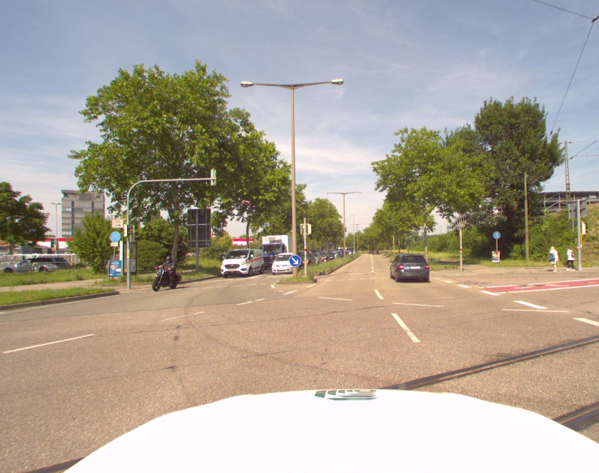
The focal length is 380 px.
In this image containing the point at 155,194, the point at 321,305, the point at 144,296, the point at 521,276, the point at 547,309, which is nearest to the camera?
the point at 547,309

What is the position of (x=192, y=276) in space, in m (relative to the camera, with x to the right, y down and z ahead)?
(-6.89, 2.62, 25.86)

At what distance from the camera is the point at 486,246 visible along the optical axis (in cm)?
4849

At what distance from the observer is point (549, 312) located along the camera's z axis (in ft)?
27.0

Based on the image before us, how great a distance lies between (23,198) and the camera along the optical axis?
108 ft

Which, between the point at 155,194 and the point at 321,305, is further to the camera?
the point at 155,194

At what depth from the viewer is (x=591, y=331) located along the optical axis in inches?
247

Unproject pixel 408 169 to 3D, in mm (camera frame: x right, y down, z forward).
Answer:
(9596, -5746, 32108)

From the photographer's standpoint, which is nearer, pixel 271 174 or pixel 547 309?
pixel 547 309

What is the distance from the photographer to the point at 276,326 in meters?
8.04

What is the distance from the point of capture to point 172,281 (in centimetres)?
1865

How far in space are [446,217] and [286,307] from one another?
84.9 ft

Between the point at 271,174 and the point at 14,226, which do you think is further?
the point at 271,174

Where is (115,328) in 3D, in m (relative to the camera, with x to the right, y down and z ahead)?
(-3.89, 1.95, 8.55)

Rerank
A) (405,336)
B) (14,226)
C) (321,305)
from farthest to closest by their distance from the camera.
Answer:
(14,226), (321,305), (405,336)

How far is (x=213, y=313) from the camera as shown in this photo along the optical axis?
10.2 m

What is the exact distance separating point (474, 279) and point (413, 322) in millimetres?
13401

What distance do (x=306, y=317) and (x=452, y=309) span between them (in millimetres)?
3715

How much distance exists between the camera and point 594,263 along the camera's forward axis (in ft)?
88.0

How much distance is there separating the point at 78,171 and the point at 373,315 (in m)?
20.8

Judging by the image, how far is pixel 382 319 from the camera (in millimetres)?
8202

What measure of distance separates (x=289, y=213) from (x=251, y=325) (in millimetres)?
46181

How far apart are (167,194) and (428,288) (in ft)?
66.1
